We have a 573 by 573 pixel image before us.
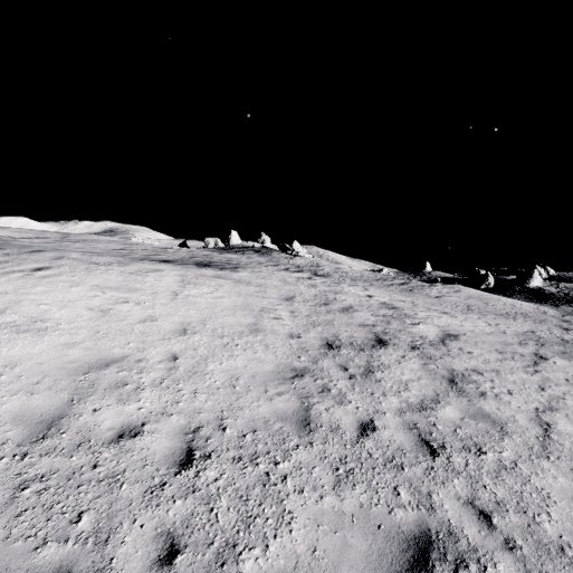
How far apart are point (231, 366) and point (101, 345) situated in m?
2.85

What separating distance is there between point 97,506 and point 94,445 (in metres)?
1.08

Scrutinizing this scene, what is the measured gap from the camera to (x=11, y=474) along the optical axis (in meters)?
4.42

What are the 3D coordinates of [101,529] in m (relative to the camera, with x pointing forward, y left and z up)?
(4.01, 2.05, -2.67)

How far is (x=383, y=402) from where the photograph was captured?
7.89 meters

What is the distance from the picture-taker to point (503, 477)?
6193 millimetres

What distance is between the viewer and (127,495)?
4.48 m

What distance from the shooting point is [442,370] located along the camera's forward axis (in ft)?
33.8

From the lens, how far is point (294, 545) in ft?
14.2

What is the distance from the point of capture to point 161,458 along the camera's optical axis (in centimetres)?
515

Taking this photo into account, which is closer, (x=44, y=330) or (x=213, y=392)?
(x=213, y=392)

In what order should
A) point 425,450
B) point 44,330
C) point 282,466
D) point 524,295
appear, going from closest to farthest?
point 282,466, point 425,450, point 44,330, point 524,295

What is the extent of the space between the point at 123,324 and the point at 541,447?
911 cm

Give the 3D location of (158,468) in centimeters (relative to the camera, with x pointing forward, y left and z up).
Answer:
(497, 177, -247)

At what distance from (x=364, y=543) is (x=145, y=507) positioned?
262 cm

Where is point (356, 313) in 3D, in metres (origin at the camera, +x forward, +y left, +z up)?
(15.05, -2.82, -1.06)

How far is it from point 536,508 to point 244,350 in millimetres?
5855

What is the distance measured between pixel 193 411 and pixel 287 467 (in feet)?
6.20

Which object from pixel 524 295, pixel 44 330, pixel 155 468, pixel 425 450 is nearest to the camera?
pixel 155 468

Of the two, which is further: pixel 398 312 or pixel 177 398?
pixel 398 312

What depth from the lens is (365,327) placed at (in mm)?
13089

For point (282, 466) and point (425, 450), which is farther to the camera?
point (425, 450)

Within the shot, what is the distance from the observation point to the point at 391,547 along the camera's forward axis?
14.9 feet
